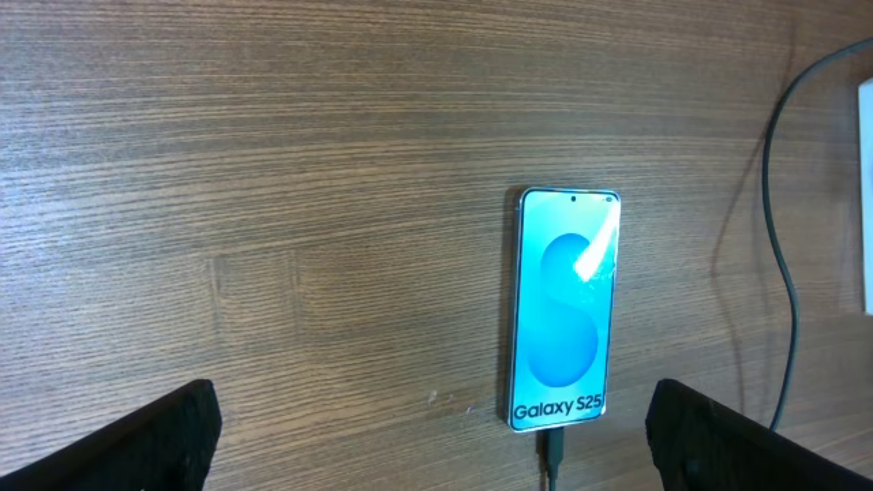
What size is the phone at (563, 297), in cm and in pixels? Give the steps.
Physical size ≈ 14.5 cm
Opposite edges: (556, 426), (569, 189)
Size in the image = √((569 - 556)² + (426 - 189)²) = 237 px
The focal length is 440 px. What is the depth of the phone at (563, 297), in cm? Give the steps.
Distance from the camera = focal length · physical size / size in the image = 440 · 14.5 / 237 = 26.9 cm
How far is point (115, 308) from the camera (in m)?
0.192
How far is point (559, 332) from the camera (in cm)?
26.6
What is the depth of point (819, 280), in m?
0.364
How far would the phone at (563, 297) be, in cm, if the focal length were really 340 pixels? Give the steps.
Distance from the camera = focal length · physical size / size in the image = 340 · 14.5 / 237 = 20.8 cm
